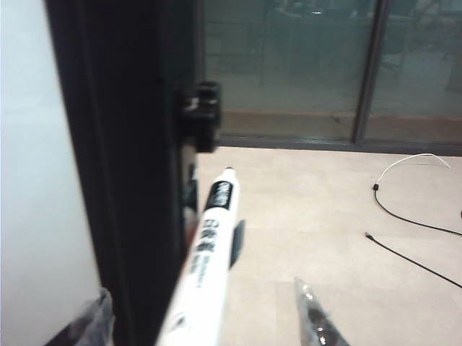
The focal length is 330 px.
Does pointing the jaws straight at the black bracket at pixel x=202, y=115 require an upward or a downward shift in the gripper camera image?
Up
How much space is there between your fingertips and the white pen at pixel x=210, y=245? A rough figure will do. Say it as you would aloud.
Twenty-six millimetres
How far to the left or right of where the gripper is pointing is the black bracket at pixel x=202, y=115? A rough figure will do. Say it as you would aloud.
Two millimetres to the left
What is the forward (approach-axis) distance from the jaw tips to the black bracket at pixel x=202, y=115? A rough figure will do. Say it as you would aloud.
Thirty-three millimetres
